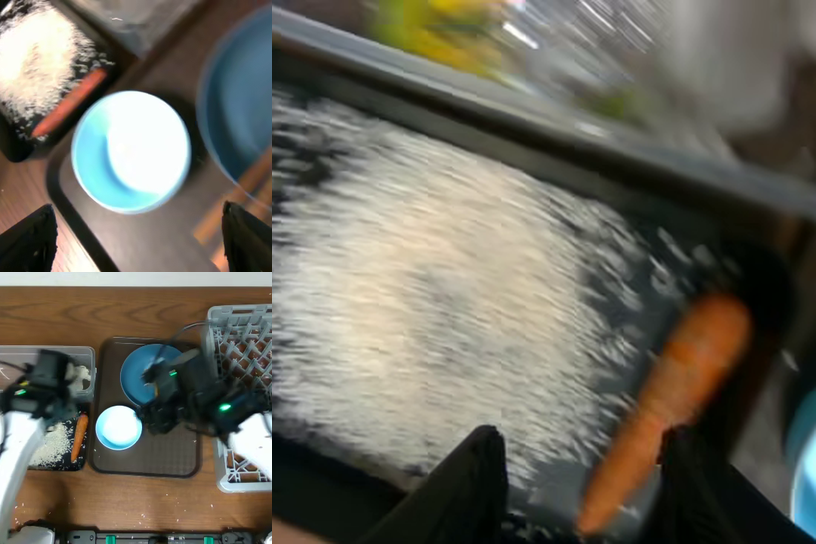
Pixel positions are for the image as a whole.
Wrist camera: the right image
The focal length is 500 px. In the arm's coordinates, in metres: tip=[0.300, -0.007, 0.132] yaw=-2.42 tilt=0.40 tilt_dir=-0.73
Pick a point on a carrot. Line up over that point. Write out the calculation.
Carrot: at (674, 388)
Going straight down, the gripper lands at: (591, 331)
Error right in the picture ~ 0.036 m
Error up in the picture ~ -0.020 m
Picture right, in the arm's axes = (cos(yaw), sin(yaw)) = (cos(-2.42), sin(-2.42)) = (-0.751, -0.661)
Picture up, in the arm's axes = (-sin(yaw), cos(yaw)) = (0.661, -0.751)
Move = error right * picture right + error up * picture up = 0.036 * (-0.751, -0.661) + (-0.020) * (0.661, -0.751) = (-0.040, -0.009) m
Goal = tip + move = (0.300, -0.007) + (-0.040, -0.009) = (0.260, -0.016) m
Distance to move = sqrt((-0.040)**2 + (-0.009)**2) = 0.041 m
Lined up before the move (within 0.02 m)? 0.041 >= 0.02, so no
